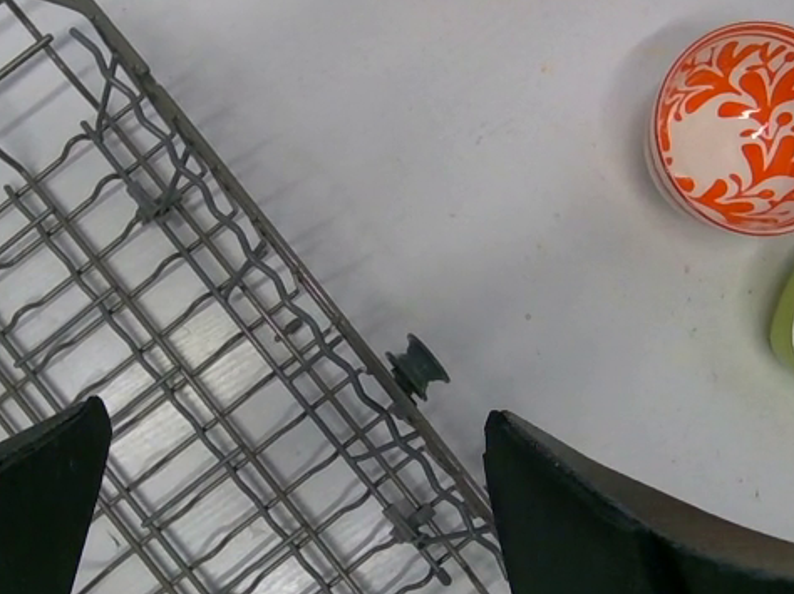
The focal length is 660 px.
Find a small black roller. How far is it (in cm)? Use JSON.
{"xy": [419, 368], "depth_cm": 29.4}
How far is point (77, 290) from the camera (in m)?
0.383
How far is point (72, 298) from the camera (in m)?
0.383
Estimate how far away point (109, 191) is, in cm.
38.5
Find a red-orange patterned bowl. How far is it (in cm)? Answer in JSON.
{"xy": [754, 126], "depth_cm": 38.3}
